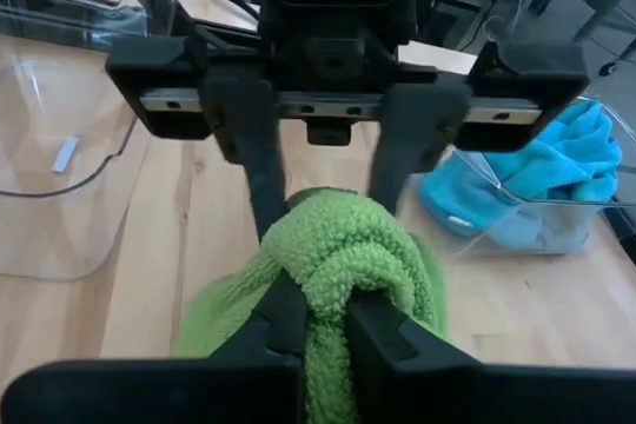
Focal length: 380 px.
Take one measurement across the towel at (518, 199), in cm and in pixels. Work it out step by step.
Physical span ≈ 18.8 cm
Endpoints: (448, 228), (621, 158)
Apparent span = √((621 − 448)² + (228 − 158)²) = 187 px
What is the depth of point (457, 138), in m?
0.178
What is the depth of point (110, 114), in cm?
35.5
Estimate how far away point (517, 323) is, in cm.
33.0
